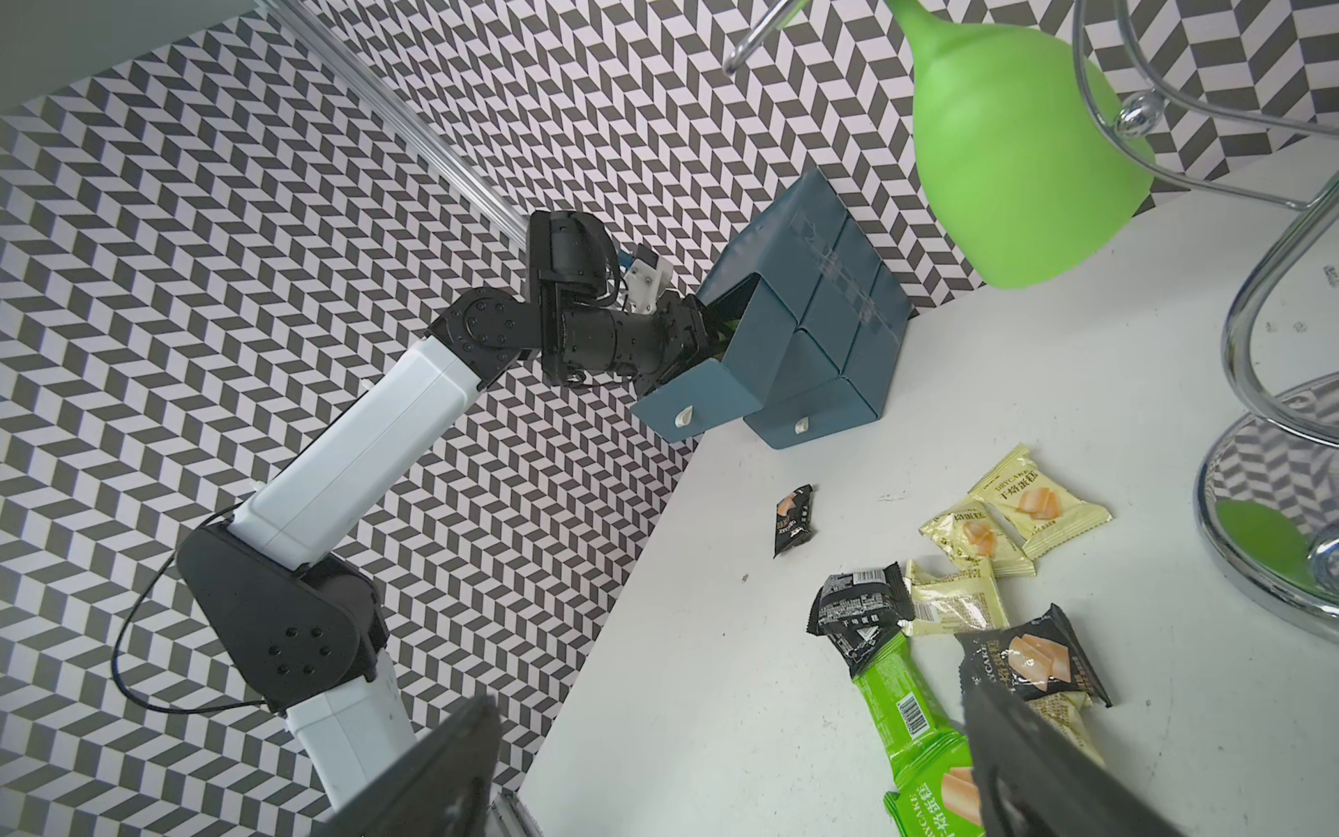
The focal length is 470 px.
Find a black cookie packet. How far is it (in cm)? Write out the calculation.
Position in the image: (862, 602)
Endpoints: (829, 640), (900, 569)
Span in the image = √((900 − 829)² + (640 − 569)²) = 100 px
Real span ≈ 7.8 cm
Depth = focal length × real span ÷ span in the image = 470 × 7.8 ÷ 100 = 36.7 cm
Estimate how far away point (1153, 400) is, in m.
0.329
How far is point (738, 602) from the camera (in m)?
0.523
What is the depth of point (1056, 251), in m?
0.229
